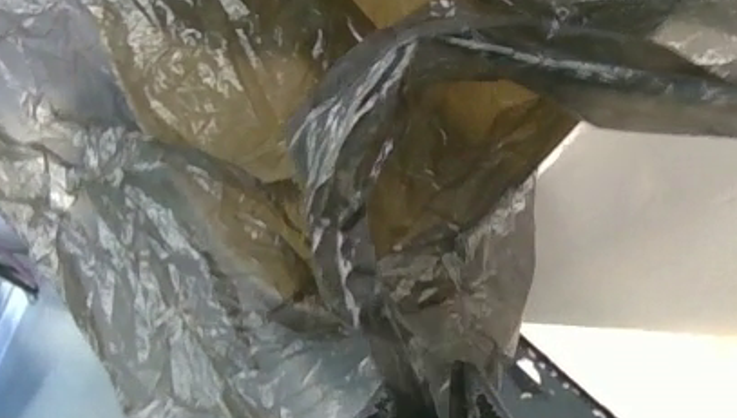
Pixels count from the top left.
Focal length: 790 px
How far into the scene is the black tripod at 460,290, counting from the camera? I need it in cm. No black tripod in view, so I can't say.
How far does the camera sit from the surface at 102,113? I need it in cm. 20.9 cm
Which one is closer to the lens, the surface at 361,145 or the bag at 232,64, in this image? The surface at 361,145
